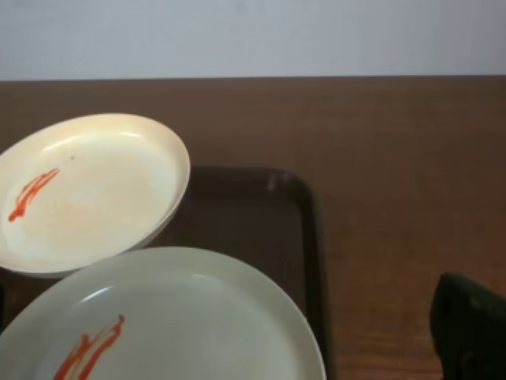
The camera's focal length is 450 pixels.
From where the picture was taken, the back plate seen at (81, 192) is about 397 mm away.
Judging by eye, the brown tray seen at (253, 223) is 365 mm from the camera.
The off-center distance of the back plate seen at (81, 192) from the gripper centerline is 119 mm to the left.
Relative to the end effector, the brown tray seen at (253, 223) falls on the right.
